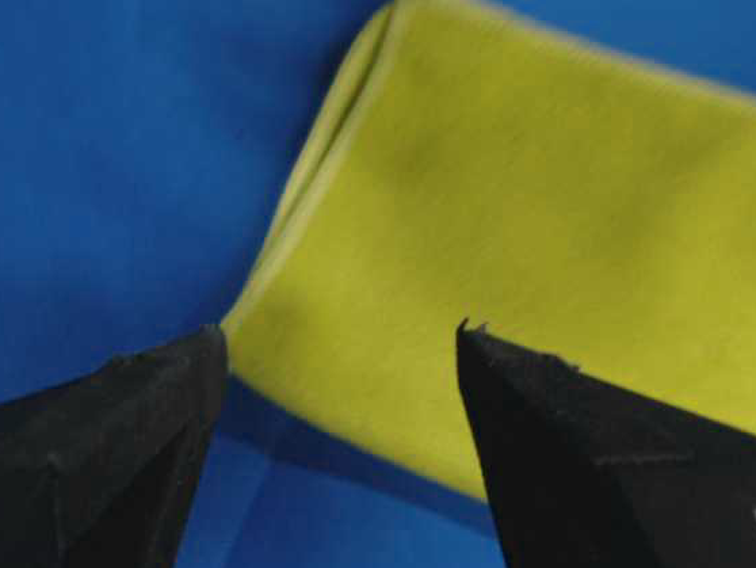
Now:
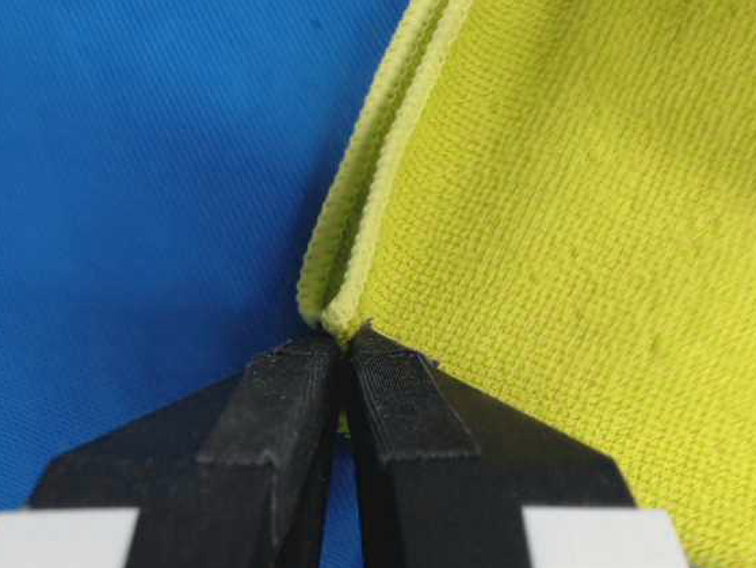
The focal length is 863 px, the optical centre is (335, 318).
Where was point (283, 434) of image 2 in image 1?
on the gripper
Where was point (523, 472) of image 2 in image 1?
on the gripper
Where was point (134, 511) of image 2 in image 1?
on the gripper
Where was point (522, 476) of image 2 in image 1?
on the gripper
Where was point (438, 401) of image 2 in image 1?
on the gripper
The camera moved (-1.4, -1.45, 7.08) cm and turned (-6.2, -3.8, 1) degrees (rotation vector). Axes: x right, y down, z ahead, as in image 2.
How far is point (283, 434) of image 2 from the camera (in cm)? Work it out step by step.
Match in image 1: it moves with the camera, so can't triangulate
Depth by eye ≈ 9.8 cm
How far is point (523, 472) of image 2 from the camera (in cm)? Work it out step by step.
Match in image 1: it moves with the camera, so can't triangulate
Depth by eye ≈ 9.1 cm
